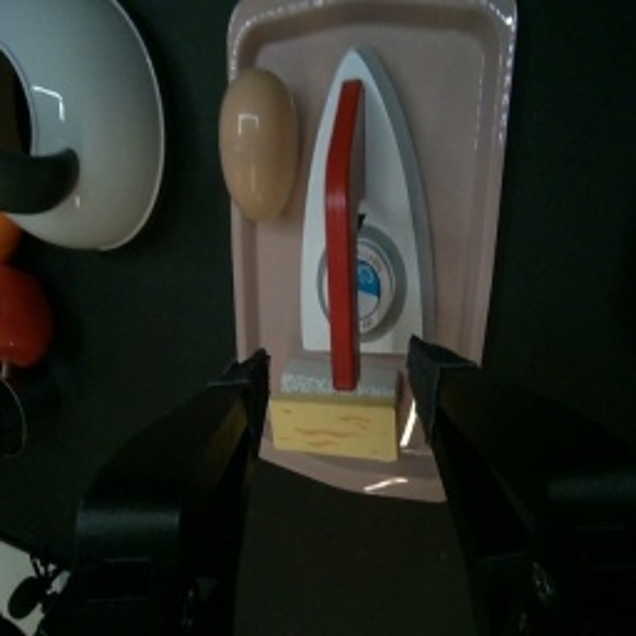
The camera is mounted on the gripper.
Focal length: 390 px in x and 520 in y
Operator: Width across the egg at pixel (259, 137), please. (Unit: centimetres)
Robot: 4.0
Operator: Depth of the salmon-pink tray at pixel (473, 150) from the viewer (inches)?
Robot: 7.9
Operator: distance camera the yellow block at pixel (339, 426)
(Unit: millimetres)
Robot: 222
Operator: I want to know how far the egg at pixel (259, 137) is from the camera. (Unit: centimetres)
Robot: 19.5
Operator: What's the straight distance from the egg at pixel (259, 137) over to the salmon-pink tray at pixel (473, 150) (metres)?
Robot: 0.110
